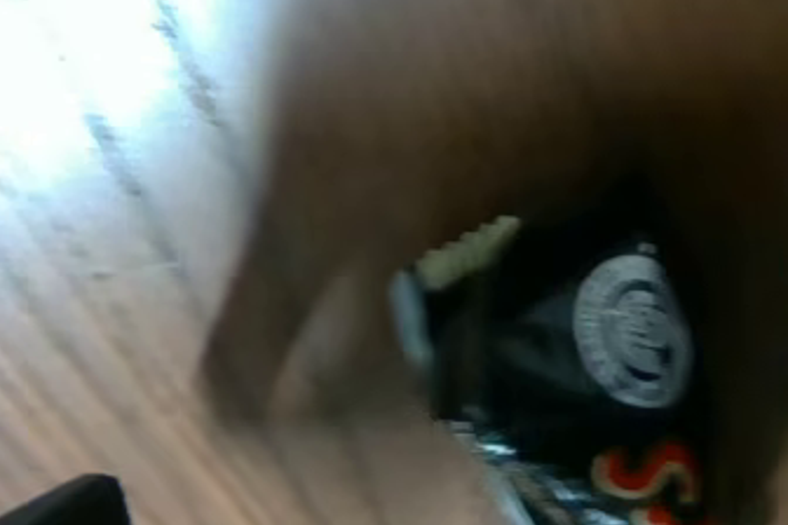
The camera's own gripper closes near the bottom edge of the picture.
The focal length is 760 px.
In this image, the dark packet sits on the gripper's right.
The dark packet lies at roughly 7.4 cm from the camera.
